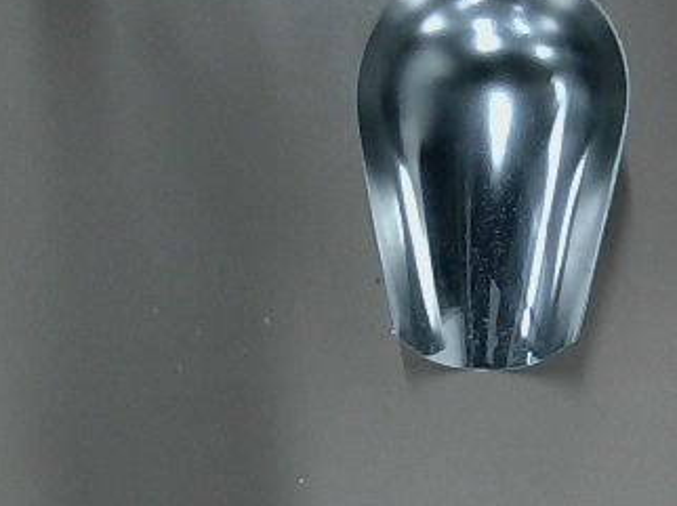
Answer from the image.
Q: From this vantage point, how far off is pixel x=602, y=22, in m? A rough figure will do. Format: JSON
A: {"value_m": 0.33}
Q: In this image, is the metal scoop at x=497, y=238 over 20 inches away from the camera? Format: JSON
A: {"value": false}
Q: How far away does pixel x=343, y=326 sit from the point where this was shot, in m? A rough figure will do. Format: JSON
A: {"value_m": 0.38}
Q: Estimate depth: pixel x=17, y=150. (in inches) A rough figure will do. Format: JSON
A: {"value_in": 16}
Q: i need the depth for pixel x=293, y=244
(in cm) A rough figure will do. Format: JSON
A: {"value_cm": 39}
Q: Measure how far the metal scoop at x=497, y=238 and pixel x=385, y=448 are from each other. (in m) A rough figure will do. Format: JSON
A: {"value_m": 0.09}
